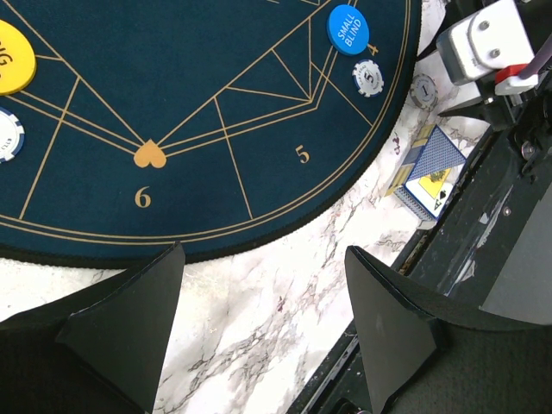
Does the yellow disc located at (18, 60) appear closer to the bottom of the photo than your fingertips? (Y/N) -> N
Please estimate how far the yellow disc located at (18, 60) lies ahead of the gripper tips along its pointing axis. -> around 141 millimetres
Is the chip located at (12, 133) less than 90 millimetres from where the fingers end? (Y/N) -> N
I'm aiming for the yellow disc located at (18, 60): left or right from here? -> left
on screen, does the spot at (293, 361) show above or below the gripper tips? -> below
